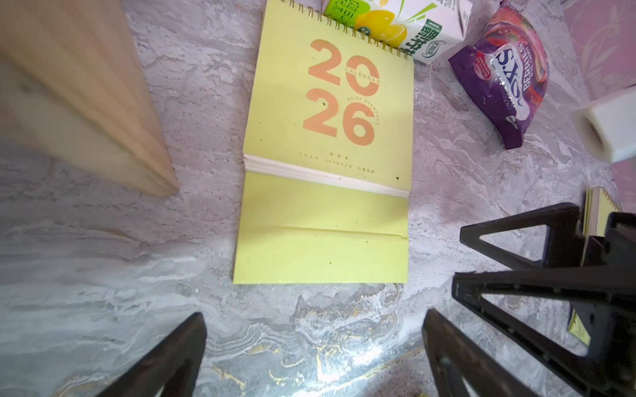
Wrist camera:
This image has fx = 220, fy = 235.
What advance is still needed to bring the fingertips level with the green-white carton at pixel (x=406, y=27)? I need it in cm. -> Only counting the approach direction, the green-white carton at pixel (x=406, y=27) is forward of the fingertip plane by 18.7cm.
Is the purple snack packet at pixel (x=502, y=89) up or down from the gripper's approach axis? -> To aim directly at the purple snack packet at pixel (x=502, y=89), the end effector must shift, in its own frame, up.
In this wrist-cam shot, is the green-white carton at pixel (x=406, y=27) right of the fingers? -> Yes.
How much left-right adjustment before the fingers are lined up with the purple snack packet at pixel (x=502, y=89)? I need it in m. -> The arm's lateral step to align the jaws with the purple snack packet at pixel (x=502, y=89) is 0.213m to the right.
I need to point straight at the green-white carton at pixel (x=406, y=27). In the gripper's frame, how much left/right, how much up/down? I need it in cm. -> In gripper coordinates, pointing the fingers straight at the green-white carton at pixel (x=406, y=27) calls for a shift of 8.4cm to the right and 12.5cm up.
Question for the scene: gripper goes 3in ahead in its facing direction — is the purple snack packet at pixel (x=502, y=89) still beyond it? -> Yes.
